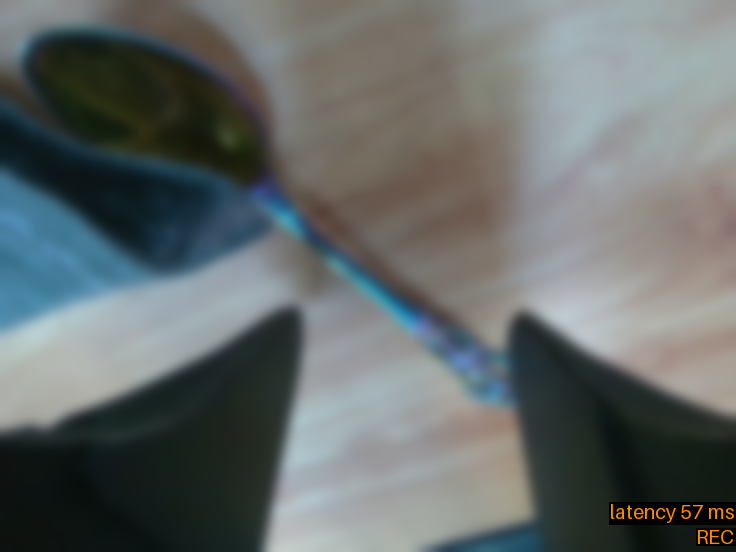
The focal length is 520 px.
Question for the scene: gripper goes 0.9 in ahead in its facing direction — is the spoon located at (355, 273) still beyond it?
nope
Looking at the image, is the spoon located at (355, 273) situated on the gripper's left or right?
left
